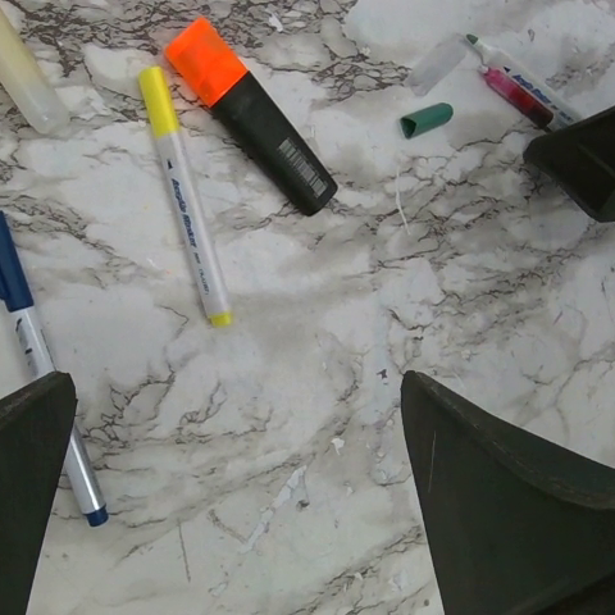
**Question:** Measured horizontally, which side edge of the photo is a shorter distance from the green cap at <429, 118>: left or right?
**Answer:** Right

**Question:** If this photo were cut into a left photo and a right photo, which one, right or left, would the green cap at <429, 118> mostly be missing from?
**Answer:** Left

